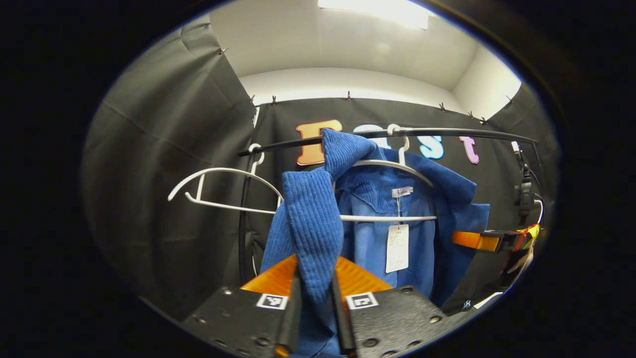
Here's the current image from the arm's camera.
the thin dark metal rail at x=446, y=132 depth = 21.5 cm.
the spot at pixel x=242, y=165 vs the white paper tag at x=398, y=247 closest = The white paper tag at x=398, y=247.
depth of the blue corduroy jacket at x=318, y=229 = 10.1 cm.
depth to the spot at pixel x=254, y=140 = 95.0 cm.
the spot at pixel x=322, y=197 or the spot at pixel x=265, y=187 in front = The spot at pixel x=322, y=197.
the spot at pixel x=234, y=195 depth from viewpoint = 75.5 cm.
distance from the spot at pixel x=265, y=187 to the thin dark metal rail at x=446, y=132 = 84.9 cm.
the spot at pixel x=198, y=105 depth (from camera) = 43.5 cm.
